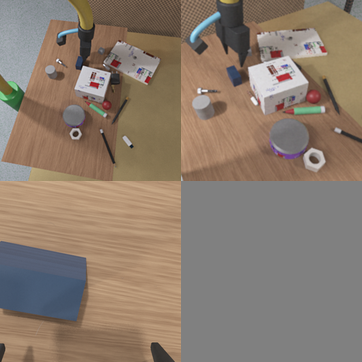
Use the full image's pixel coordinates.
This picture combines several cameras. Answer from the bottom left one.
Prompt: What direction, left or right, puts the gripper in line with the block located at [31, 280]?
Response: Left

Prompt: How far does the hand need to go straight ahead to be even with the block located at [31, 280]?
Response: ~1.7 centimetres

